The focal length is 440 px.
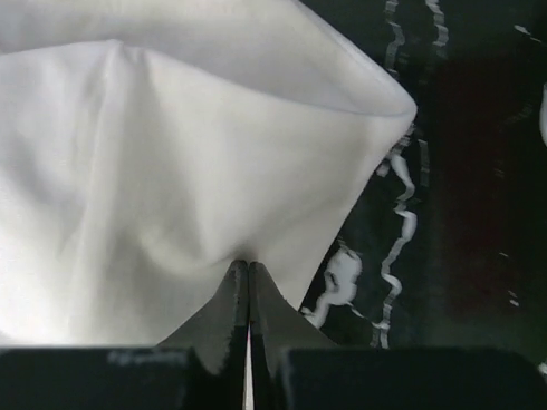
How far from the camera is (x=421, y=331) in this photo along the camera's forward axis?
16.2cm

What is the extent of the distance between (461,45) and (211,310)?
0.378ft

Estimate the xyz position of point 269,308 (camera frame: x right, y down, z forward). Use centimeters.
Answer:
(-0.1, 2.4, 10.0)

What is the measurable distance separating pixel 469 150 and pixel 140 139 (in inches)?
4.26

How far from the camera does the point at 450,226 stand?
0.155m

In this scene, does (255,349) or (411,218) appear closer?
(255,349)

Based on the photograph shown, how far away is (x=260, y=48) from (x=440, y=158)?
2.76 inches

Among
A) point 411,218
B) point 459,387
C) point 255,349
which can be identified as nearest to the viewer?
point 459,387

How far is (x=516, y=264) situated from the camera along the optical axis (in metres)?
0.159

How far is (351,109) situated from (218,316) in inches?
3.07

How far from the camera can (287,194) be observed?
141mm

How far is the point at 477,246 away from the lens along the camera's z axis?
0.514ft

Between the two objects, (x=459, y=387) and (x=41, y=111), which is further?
(x=41, y=111)

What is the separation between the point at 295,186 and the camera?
141 mm

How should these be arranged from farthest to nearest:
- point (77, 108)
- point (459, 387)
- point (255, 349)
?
point (77, 108)
point (255, 349)
point (459, 387)

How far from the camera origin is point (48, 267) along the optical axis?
0.458 feet

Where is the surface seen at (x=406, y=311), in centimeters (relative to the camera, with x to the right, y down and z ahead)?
(4.8, 3.9, 16.0)

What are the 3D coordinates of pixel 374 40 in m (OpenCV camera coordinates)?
(0.032, -0.053, 0.142)

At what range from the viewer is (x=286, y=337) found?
83mm

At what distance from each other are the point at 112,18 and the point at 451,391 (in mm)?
139

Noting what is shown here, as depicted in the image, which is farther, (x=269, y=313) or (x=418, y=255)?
(x=418, y=255)

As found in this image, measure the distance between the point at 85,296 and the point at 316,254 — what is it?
79mm

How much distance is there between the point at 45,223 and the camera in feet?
0.445
